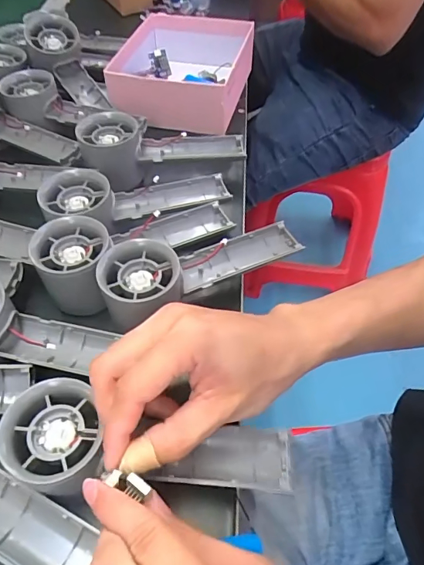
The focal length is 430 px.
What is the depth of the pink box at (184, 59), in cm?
53.9
